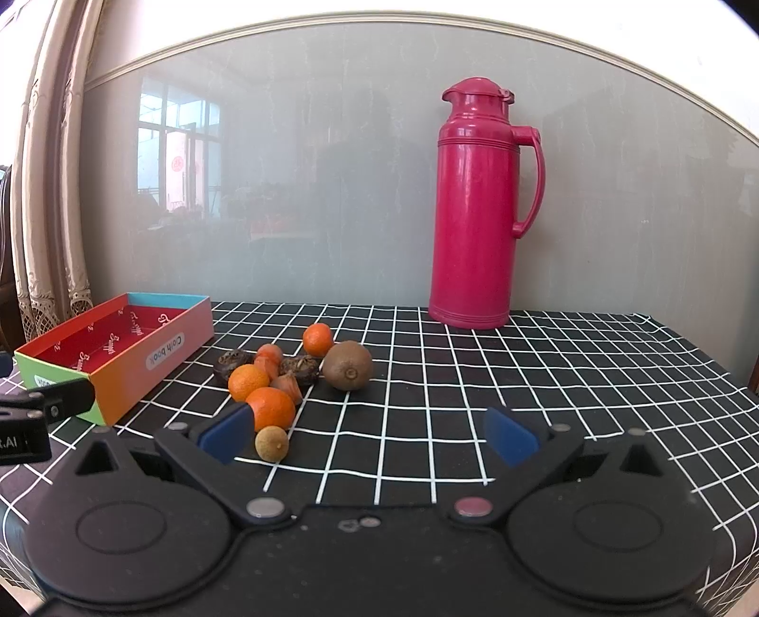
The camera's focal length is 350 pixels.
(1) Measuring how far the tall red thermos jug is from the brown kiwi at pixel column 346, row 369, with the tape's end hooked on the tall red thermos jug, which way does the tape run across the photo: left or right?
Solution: left
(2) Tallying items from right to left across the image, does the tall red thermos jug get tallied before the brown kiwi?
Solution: yes
